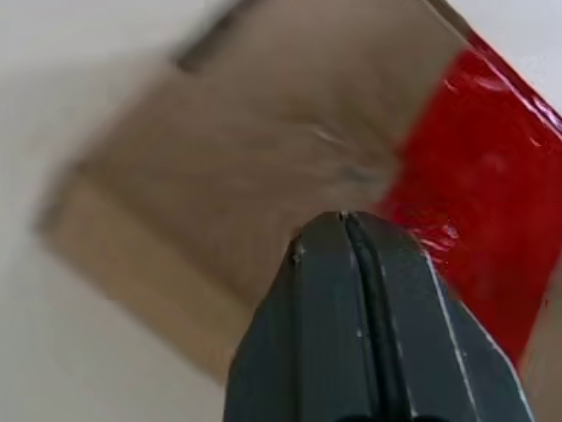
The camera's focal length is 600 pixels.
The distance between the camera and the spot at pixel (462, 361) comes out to 62 millimeters.
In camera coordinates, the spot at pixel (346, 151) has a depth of 120 millimeters.
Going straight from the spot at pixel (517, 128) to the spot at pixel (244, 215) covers 72 millimeters.
